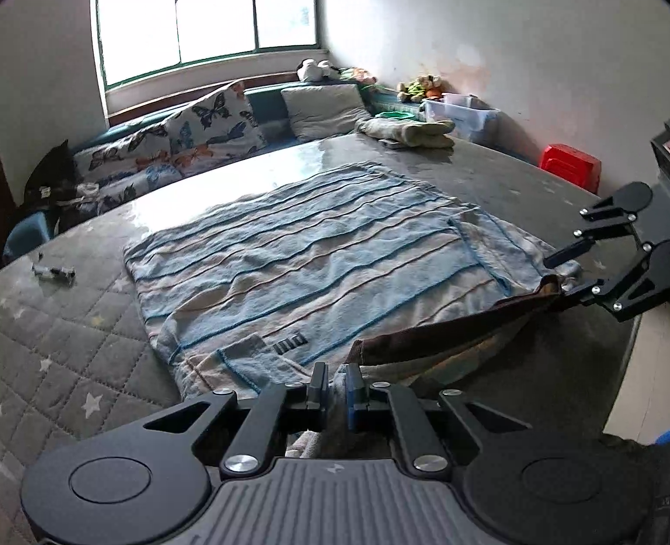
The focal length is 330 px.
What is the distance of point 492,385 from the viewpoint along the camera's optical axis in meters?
0.197

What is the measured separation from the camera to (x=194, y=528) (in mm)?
37

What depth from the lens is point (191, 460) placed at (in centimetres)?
5.5

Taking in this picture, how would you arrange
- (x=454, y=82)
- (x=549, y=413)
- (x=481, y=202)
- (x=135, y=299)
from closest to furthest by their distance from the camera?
(x=549, y=413) → (x=135, y=299) → (x=481, y=202) → (x=454, y=82)

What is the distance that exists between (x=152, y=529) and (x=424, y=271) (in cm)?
28.9

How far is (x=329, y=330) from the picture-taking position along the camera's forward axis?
24.4cm

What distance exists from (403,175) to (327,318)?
31.6 cm

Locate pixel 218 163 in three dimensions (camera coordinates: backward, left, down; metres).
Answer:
(-1.674, 0.650, -0.617)

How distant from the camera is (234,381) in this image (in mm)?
195

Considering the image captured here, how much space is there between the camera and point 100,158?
4.482 ft

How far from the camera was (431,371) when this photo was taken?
18.9cm

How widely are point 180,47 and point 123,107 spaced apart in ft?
2.344

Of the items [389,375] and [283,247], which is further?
[283,247]

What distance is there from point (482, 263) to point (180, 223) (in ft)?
1.227

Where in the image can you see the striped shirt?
(317, 264)

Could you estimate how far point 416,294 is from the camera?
26.9 cm

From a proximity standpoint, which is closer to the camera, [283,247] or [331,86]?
[283,247]

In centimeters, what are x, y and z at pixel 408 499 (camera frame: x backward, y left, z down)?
(-4.6, -1.3, 4.0)
